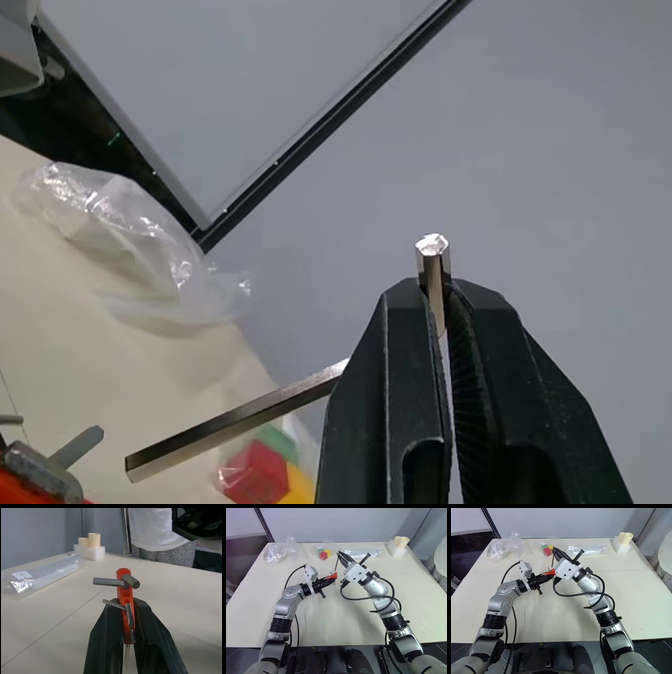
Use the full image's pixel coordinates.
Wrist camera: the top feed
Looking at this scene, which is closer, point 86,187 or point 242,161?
point 86,187

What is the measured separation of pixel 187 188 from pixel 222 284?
34.5 centimetres

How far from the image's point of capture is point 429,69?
0.814 metres

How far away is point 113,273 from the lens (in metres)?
0.513

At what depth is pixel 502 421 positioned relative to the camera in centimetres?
5.9

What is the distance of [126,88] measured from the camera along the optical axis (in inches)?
34.05

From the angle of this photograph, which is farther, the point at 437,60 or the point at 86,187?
the point at 437,60

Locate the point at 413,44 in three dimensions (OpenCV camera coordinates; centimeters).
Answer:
(12.9, -34.2, 82.7)

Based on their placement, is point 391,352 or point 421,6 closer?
point 391,352

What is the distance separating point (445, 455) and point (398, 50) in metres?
0.856

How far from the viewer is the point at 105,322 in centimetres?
44.7

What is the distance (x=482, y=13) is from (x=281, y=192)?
0.437 metres

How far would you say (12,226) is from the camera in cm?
45.5

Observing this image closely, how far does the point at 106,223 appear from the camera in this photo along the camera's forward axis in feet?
1.551

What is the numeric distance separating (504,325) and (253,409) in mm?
58

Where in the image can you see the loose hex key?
[233,422]

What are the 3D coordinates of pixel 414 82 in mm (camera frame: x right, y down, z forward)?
(130, -275, 817)

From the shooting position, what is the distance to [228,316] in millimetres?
582
